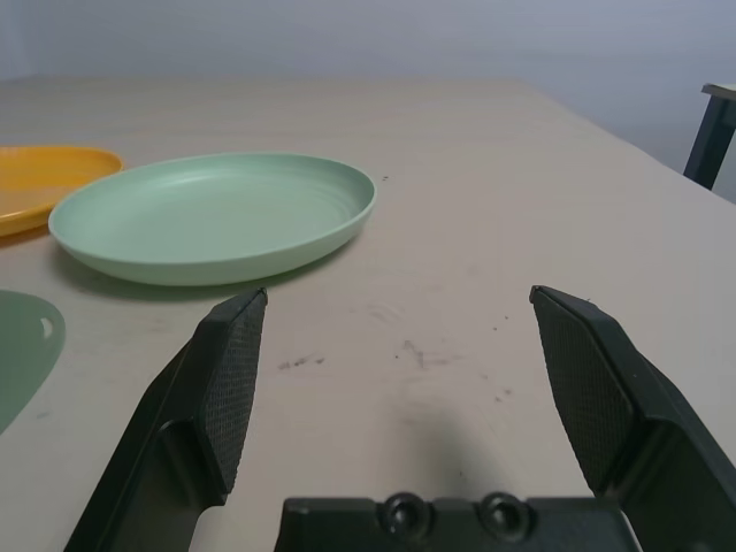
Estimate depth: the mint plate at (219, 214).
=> about 29.1 centimeters
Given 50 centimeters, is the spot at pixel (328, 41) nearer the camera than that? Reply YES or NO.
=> NO
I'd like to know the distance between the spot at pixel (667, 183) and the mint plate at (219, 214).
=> about 33.3 centimeters
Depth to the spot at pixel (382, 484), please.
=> about 13.6 centimeters
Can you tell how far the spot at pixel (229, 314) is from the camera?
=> about 10.8 centimeters
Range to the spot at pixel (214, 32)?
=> about 74.4 centimeters
